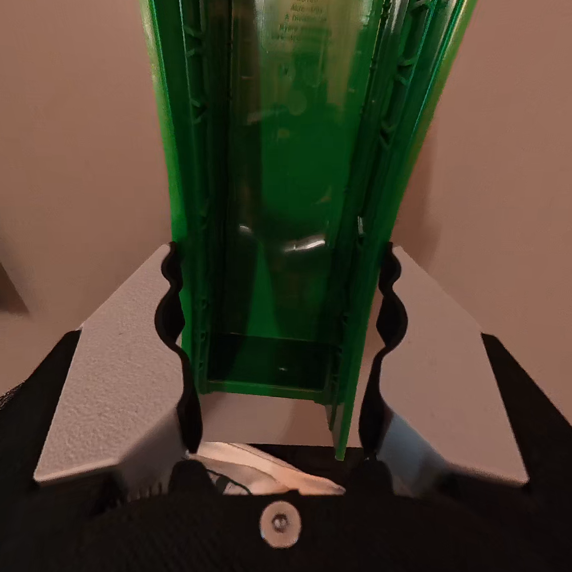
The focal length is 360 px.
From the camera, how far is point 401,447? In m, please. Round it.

Somewhere near 0.07 m.

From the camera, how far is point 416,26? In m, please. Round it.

Somewhere near 0.13 m.

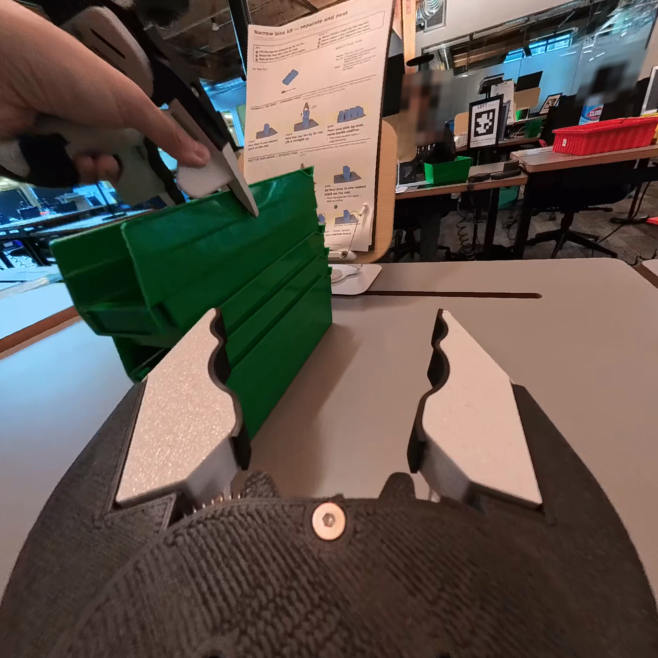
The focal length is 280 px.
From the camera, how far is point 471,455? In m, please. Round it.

Somewhere near 0.06 m.

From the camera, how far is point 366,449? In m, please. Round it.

Somewhere near 0.28 m.

